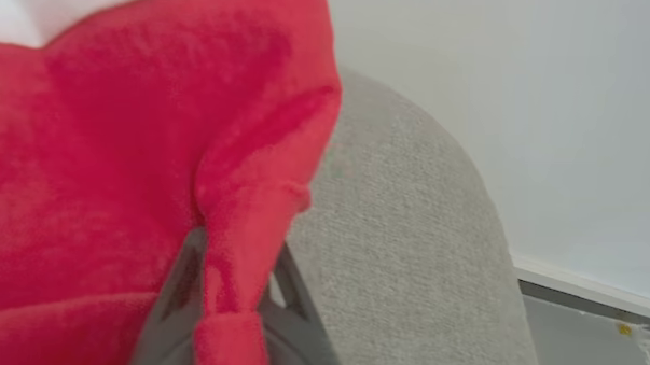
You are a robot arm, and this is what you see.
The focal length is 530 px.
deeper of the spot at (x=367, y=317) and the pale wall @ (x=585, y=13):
the pale wall @ (x=585, y=13)
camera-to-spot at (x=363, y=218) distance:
0.225 m
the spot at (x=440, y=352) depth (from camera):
0.206 m
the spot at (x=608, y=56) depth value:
0.425 m
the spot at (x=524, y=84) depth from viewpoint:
0.441 m
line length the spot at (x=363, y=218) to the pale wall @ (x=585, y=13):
0.270 m
